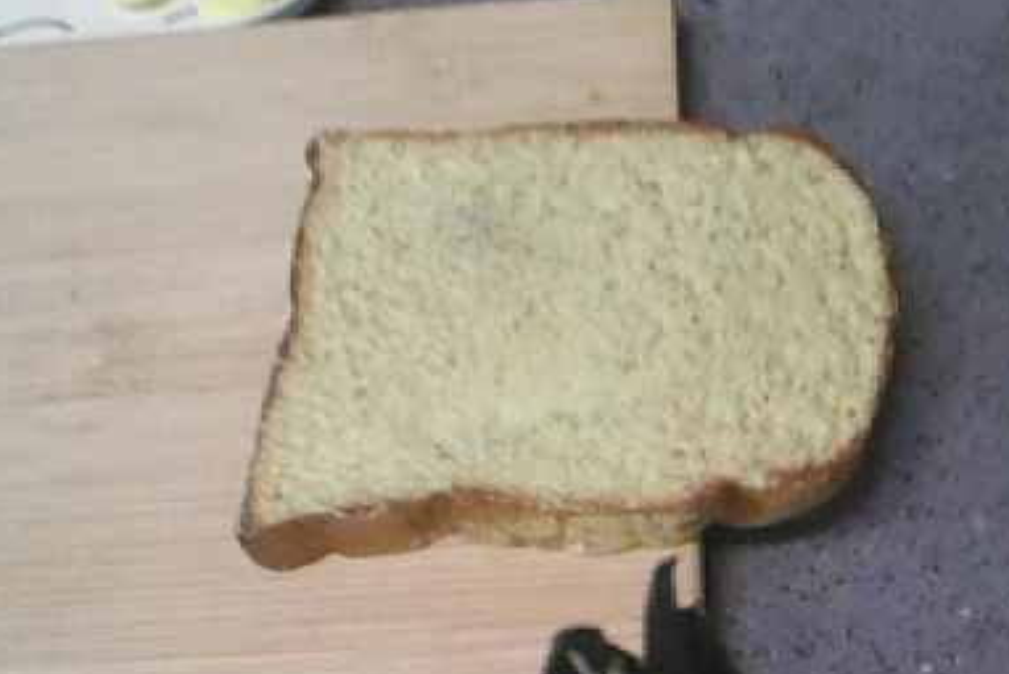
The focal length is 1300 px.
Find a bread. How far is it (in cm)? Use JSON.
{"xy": [587, 337], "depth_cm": 29.2}
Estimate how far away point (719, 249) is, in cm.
30.1
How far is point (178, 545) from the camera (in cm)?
29.6
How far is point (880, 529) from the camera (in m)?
0.30
